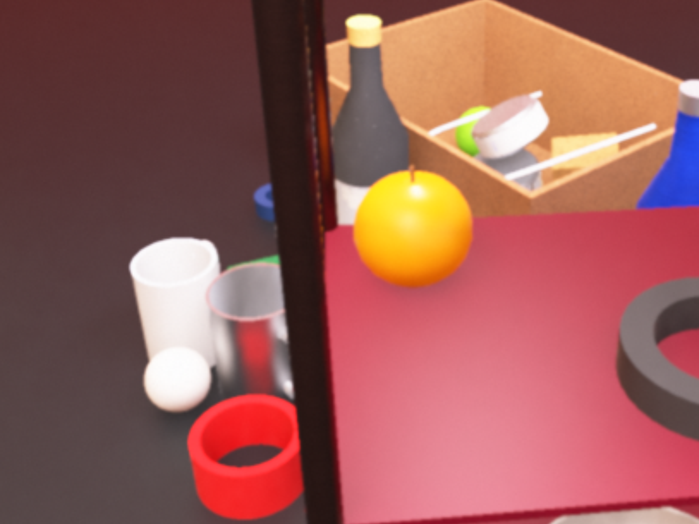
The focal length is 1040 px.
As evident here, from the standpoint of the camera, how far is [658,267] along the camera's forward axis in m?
0.628

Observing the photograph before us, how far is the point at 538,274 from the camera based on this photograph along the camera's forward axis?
62.9 cm

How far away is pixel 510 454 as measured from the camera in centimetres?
50.8

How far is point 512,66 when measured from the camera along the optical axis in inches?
52.29

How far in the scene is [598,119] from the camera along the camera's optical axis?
1.231 metres

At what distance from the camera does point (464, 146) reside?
127.3cm

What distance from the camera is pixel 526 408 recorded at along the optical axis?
534 millimetres

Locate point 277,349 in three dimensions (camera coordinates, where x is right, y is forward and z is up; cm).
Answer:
(-6.1, 92.4, -7.6)

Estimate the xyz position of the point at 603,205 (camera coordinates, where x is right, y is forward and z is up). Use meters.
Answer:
(0.248, 0.997, 0.055)

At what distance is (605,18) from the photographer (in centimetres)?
170.5

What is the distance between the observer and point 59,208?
50.26 inches
